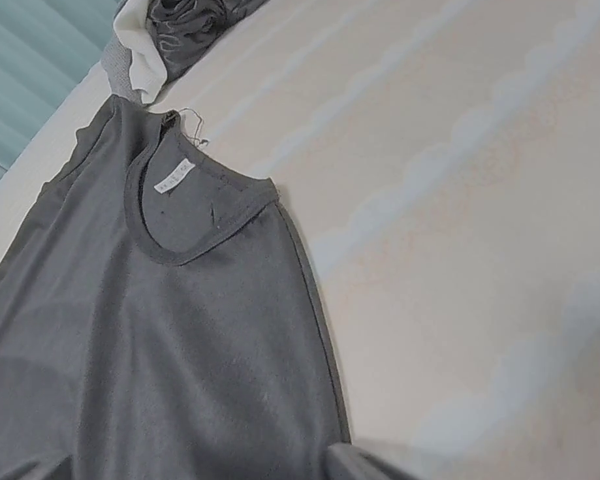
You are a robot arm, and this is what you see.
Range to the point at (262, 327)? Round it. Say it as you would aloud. thirteen centimetres
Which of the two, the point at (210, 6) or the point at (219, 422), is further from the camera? the point at (210, 6)
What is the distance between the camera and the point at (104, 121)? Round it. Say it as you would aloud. thirty-five centimetres
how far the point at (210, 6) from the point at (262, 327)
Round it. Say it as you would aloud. thirty-seven centimetres
